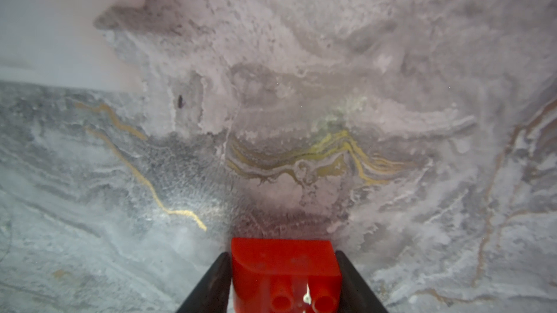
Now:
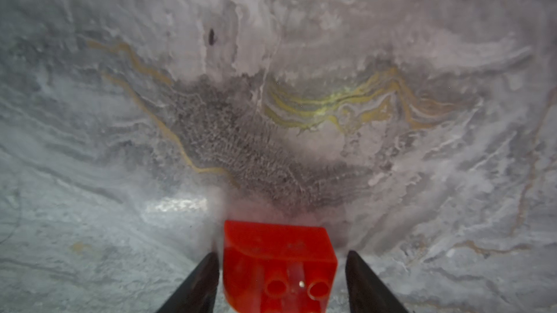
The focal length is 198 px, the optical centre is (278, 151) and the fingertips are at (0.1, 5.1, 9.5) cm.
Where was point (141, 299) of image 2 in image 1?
out of view
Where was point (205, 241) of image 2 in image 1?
[174, 275]
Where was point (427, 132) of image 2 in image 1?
[381, 187]
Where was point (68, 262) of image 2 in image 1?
[50, 286]
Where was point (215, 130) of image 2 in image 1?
[183, 178]
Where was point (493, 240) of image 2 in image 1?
[455, 289]
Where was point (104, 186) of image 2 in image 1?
[84, 222]
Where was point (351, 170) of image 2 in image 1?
[309, 217]
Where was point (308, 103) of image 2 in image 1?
[267, 158]
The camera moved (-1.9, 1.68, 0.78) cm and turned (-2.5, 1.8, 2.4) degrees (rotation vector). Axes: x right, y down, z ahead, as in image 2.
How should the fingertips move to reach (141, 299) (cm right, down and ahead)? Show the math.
In image 1: out of view, so can't triangulate
Estimated depth ≈ 10.3 cm
Right of the camera ≈ -7.2 cm
Down from the camera ≈ 7.2 cm
Offset = (right, down, depth) − fingertips = (-7.2, 7.2, 10.3) − (0.1, 5.1, 9.5) = (-7.3, 2.1, 0.8) cm
Between the fingers? no
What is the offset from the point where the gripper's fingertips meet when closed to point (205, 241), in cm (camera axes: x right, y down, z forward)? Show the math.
In image 1: (174, 275)
Lens distortion: small
With the camera's turn undone = (174, 275) rotated by (2.5, -1.8, -2.4) degrees = (174, 269)
Disparity in x = 174 − 205 = -31 px
Pixels from centre = 174 − 278 = -104 px
Depth = (focal length × move right − pixels from centre × move ahead) / disparity = (198 × (-1.9) − (-104) × 0.78) / (-31) = (-376.2 − (-81.12)) / (-31) = -295.08 / (-31) = 9.5 cm
Right of the camera ≈ -3.6 cm
Down from the camera ≈ 4.0 cm
Offset = (right, down, depth) − fingertips = (-3.6, 4.0, 9.5) − (0.1, 5.1, 9.5) = (-3.7, -1.1, 0.0) cm
Between the fingers? maybe
